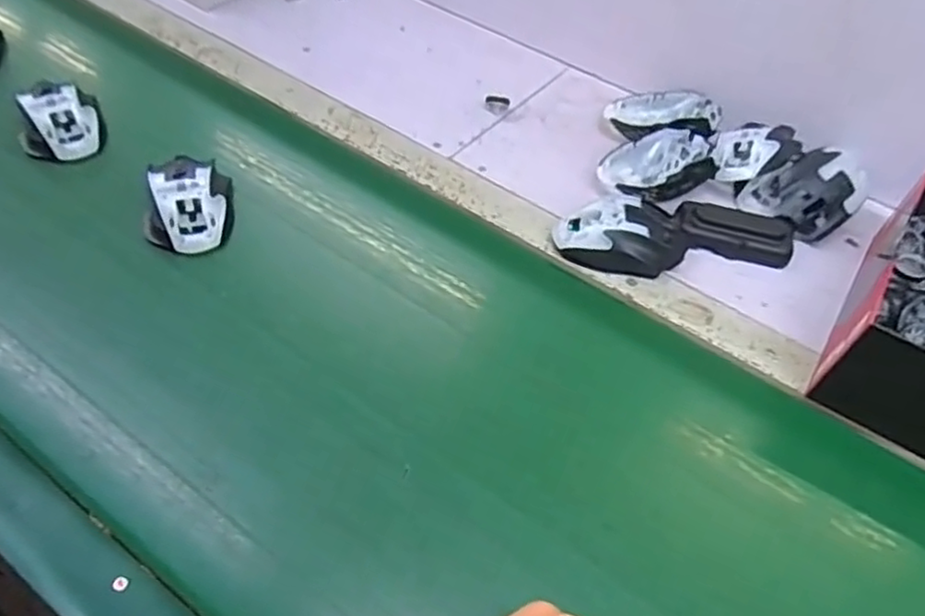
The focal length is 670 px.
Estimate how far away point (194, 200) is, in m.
0.568
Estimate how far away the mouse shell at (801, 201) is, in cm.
64.6
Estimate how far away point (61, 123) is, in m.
0.627
